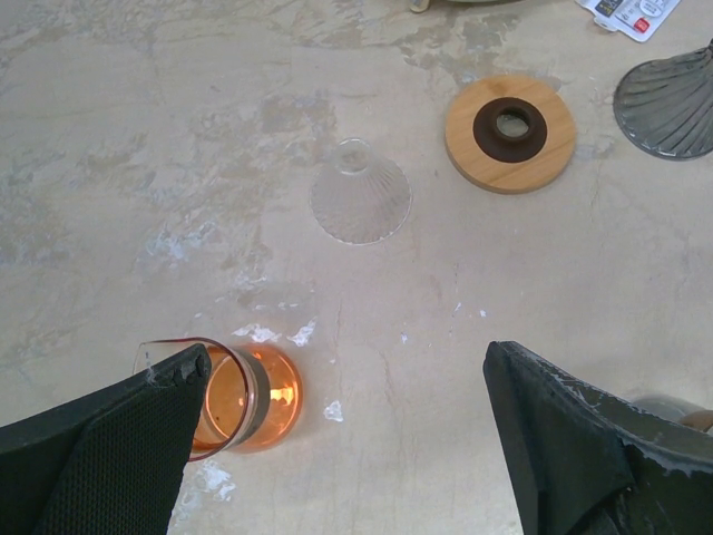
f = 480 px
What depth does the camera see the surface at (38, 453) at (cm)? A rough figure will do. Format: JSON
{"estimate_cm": 8}
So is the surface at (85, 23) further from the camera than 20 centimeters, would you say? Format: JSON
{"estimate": true}
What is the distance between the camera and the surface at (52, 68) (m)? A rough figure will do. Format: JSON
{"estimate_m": 0.51}
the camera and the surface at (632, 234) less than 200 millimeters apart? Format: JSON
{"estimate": false}
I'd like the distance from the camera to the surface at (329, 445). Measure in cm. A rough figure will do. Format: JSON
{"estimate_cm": 39}
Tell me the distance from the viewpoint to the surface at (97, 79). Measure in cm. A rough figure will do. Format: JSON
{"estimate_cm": 50}
